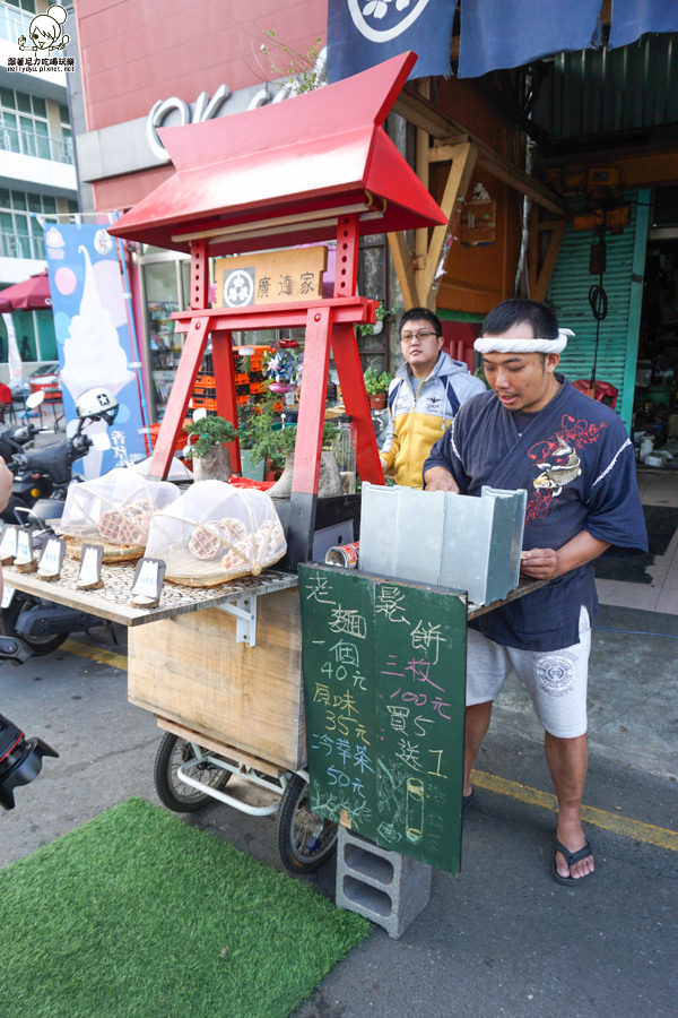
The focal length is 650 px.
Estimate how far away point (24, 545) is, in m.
2.123
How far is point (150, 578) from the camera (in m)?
1.746
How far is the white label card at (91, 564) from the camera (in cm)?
190.9
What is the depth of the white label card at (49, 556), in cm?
200.6
